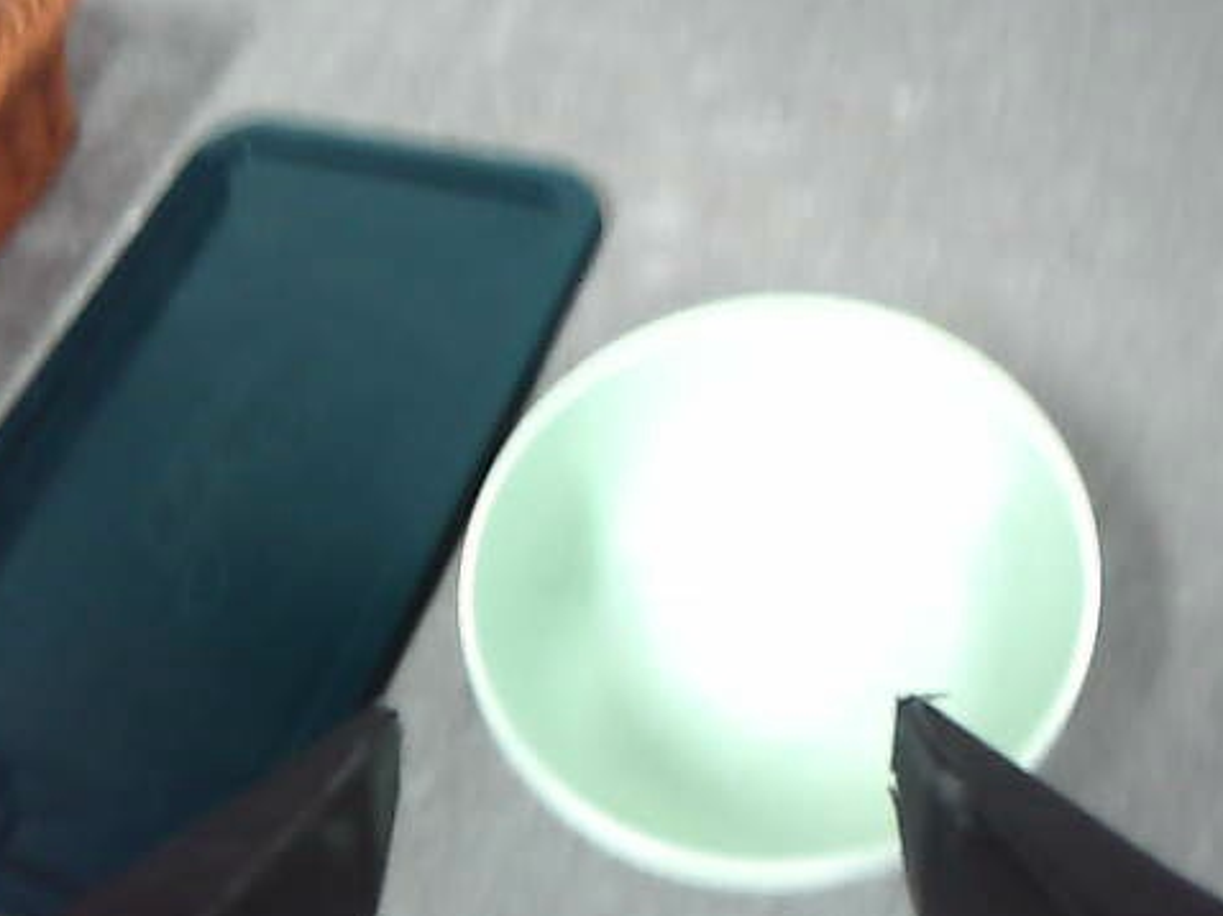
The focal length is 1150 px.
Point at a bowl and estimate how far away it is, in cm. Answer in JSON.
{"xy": [786, 513], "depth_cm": 31.6}
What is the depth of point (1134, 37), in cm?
37.8
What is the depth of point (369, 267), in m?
0.383
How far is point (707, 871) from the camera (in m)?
0.238
